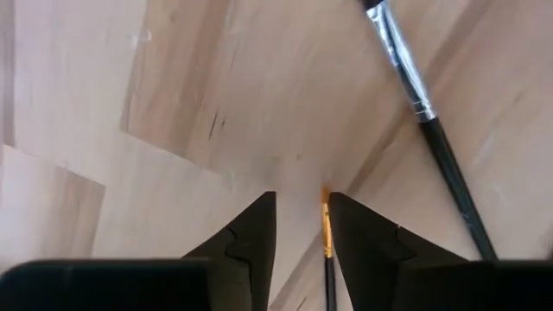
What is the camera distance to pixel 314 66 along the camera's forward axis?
0.309 feet

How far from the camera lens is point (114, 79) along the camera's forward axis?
0.331 feet

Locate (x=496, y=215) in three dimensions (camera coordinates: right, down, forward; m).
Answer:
(0.086, 0.023, 0.110)

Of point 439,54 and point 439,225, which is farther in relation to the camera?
point 439,225

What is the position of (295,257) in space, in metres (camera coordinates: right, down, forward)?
(0.008, 0.044, 0.125)

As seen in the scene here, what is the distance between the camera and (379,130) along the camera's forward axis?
101 millimetres

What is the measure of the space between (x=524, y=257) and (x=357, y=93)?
10.1 centimetres

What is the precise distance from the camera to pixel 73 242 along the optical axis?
0.132 meters

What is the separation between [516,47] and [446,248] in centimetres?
7.9

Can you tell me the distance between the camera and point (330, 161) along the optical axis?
10.7 cm

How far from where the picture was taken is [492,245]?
0.115m

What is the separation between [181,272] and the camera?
0.035 meters

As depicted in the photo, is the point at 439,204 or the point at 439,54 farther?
the point at 439,204

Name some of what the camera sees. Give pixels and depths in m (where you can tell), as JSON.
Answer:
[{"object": "silver ferrule", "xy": [423, 112], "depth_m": 0.096}, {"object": "orange band", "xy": [327, 229]}]

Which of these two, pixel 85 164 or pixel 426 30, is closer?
pixel 426 30

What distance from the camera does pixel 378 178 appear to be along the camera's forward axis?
4.24 inches

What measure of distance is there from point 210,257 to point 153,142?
66 millimetres
